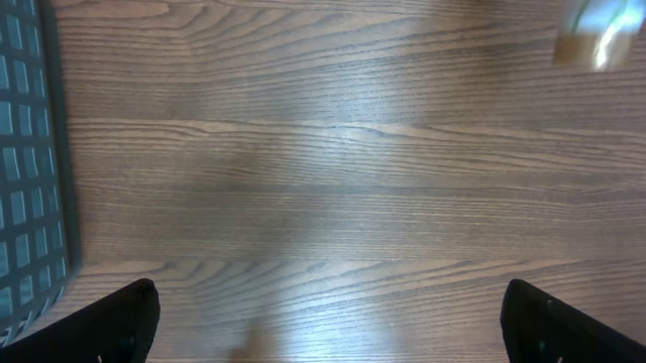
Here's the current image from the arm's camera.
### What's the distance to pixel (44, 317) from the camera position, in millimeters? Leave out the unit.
376

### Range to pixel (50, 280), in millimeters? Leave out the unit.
309

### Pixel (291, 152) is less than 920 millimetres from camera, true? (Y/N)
Y.

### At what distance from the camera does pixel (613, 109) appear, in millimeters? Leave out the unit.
393

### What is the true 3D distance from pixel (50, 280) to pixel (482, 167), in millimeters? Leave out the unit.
471

